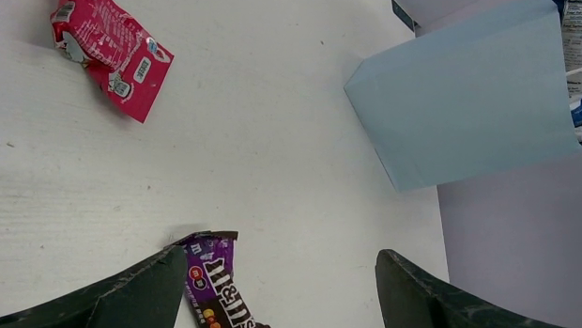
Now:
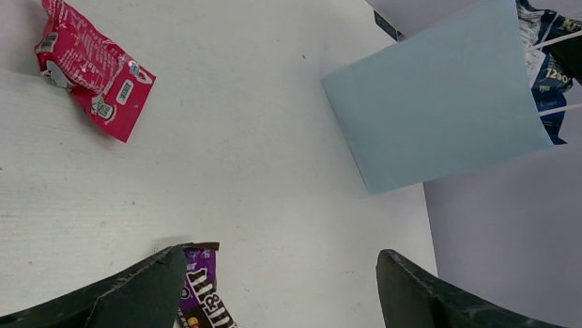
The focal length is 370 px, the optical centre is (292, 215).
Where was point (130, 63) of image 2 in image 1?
[148, 40]
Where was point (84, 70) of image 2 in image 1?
[102, 43]
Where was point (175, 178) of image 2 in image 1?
[191, 163]
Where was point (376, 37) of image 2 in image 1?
[395, 26]
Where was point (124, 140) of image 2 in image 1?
[141, 120]
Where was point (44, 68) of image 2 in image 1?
[60, 38]
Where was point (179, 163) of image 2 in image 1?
[196, 147]
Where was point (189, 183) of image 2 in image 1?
[205, 169]
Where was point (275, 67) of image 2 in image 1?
[294, 52]
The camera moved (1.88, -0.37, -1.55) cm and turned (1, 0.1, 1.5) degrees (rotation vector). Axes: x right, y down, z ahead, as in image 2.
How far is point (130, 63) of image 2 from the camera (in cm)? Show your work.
Same point in image 1: (148, 40)
Lens distortion: small
With the camera's turn undone = (148, 40) rotated by (-1, -0.1, -1.5) degrees = (144, 52)
Parallax in x = 144 - 130 = 14 px
Pixels from centre = 144 - 292 = -148 px
Depth = (focal length * move right - pixels from centre * move ahead) / parallax = (370 * 1.88 - (-148) * (-1.55)) / 14 = (695.6 - 229.4) / 14 = 466.2 / 14 = 33.3 cm
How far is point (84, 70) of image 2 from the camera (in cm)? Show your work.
Same point in image 1: (102, 43)
Lens distortion: small
With the camera's turn undone = (102, 43) rotated by (-1, -0.1, -1.5) degrees = (98, 56)
Parallax in x = 98 - 84 = 14 px
Pixels from centre = 98 - 292 = -194 px
Depth = (focal length * move right - pixels from centre * move ahead) / parallax = (370 * 1.88 - (-194) * (-1.55)) / 14 = (695.6 - 300.7) / 14 = 394.9 / 14 = 28.2 cm
